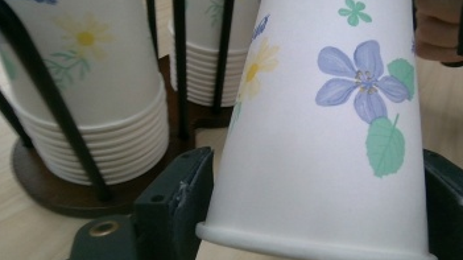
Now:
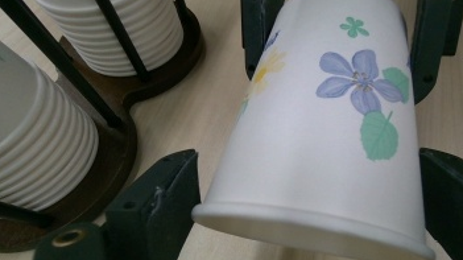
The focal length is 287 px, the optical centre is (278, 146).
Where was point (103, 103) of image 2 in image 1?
[186, 118]
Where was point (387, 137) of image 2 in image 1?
moved
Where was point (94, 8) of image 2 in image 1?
[215, 51]
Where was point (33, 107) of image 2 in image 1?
[153, 103]
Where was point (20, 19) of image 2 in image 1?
[179, 43]
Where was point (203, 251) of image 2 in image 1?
out of view
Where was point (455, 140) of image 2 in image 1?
hidden
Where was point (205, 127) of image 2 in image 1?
hidden
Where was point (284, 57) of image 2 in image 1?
moved
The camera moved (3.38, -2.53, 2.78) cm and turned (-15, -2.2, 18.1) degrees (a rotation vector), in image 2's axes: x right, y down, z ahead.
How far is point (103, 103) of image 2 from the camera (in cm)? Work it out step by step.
Match in image 1: (186, 118)
Lens distortion: small
With the camera's turn undone = (186, 118) rotated by (15, 2.2, -18.1) degrees = (177, 71)
Parallax in x = 177 − 103 = 74 px
Pixels from centre = 177 − 278 = -101 px
Depth = (focal length × move right − pixels from centre × move ahead) ÷ parallax = (287 × 3.38 − (-101) × 2.78) ÷ 74 = (970.06 − (-280.78)) ÷ 74 = 1250.84 ÷ 74 = 16.9 cm
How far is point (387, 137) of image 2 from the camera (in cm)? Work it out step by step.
Match in image 1: it moved, so can't triangulate
Depth ≈ 6.4 cm
